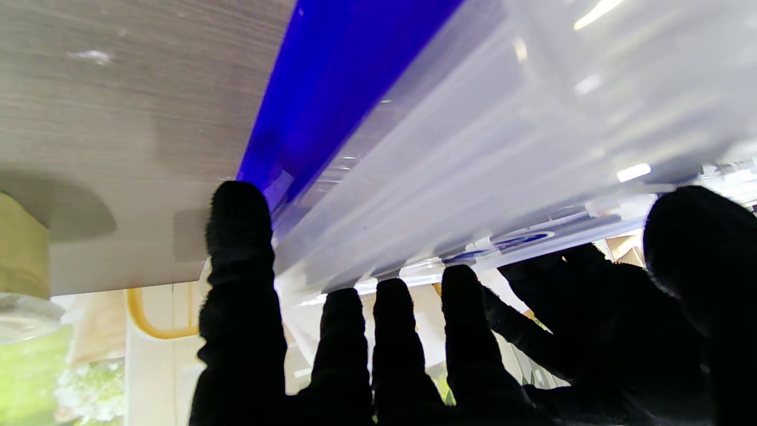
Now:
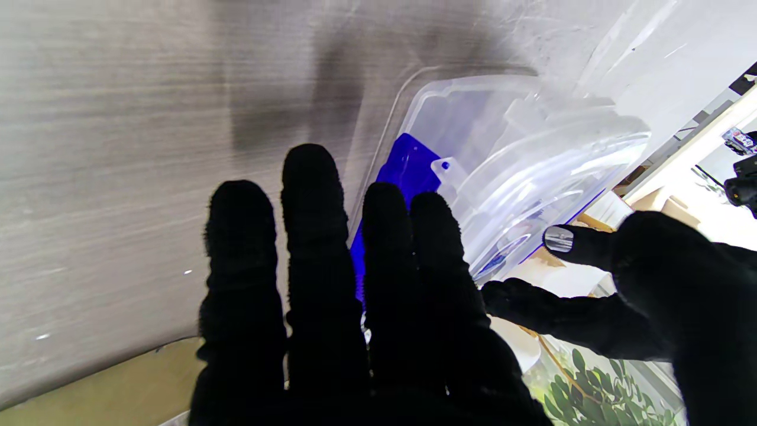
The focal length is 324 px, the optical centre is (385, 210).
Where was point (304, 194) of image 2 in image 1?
moved
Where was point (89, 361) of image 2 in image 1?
out of view
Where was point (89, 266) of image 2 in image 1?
out of view
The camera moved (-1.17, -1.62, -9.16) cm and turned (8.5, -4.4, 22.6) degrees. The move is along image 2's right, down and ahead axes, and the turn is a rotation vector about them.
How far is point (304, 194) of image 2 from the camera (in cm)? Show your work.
Same point in image 1: it moved, so can't triangulate
Depth ≈ 9.2 cm
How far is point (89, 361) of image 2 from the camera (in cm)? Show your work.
Same point in image 1: out of view, so can't triangulate
Depth ≈ 19.1 cm
